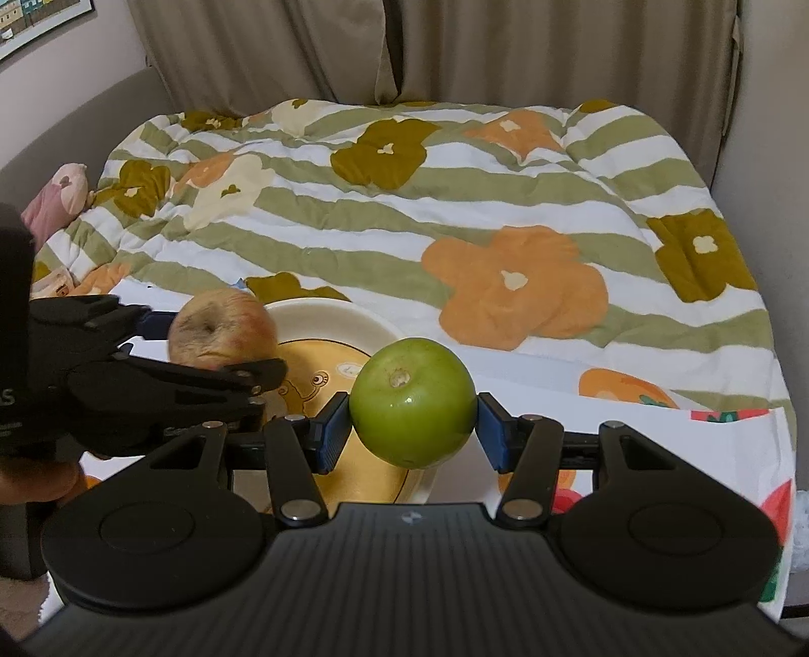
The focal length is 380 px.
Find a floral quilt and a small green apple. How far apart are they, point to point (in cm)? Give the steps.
Floral quilt: pixel (546, 231), depth ≈ 58.6 cm
Small green apple: pixel (414, 400), depth ≈ 12.2 cm
Gap in the image plane ≈ 27.8 cm
Depth gap = 58.6 − 12.2 = 46.4 cm
Straight-line distance = √(gap in the image plane² + depth gap²) = √(27.8² + 46.4²) = 54.1 cm
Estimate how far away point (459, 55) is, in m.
0.94
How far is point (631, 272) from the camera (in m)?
0.50
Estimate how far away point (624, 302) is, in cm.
48.1
